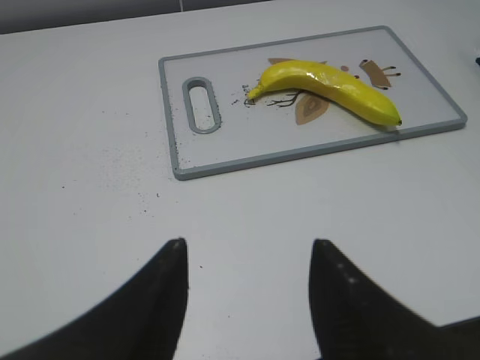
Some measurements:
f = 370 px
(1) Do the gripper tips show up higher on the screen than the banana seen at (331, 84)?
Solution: no
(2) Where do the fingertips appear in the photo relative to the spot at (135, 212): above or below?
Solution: below
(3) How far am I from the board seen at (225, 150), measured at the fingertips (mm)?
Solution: 303
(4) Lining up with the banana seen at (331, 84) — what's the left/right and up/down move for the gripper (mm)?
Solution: 102 to the right; 14 up
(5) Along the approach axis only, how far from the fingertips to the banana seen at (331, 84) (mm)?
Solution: 346
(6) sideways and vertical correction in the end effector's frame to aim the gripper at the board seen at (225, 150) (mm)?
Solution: 23 to the left; 53 down
